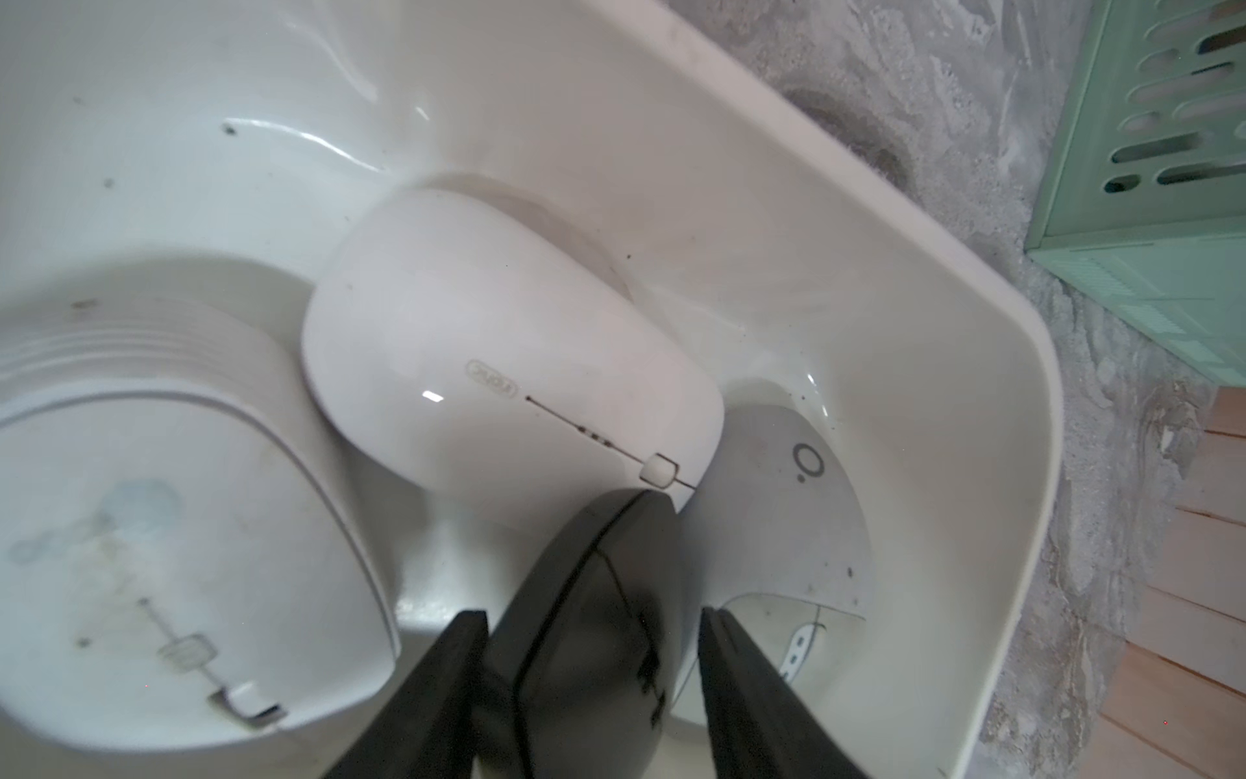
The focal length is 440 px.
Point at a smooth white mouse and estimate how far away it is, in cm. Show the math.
Pixel: (490, 371)
Endpoints: (436, 491), (584, 268)
Apparent size = sqrt((584 - 436)^2 + (491 - 268)^2) = 268 px
Actual size ≈ 5.6 cm
Distance = focal length * actual size / apparent size = 440 * 5.6 / 268 = 9.2 cm
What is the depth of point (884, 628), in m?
0.147
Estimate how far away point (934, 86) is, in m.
0.174
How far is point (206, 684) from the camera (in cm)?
8.0
